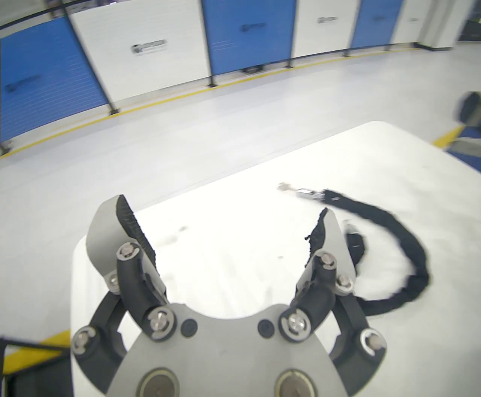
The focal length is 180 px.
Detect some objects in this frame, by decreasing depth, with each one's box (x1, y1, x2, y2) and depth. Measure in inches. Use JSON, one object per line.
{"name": "white barrier panel", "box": [293, 0, 360, 58], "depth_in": 110.0}
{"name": "blue barrier panel", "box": [203, 0, 295, 75], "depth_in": 93.4}
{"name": "white barrier panel", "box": [71, 0, 210, 102], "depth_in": 77.5}

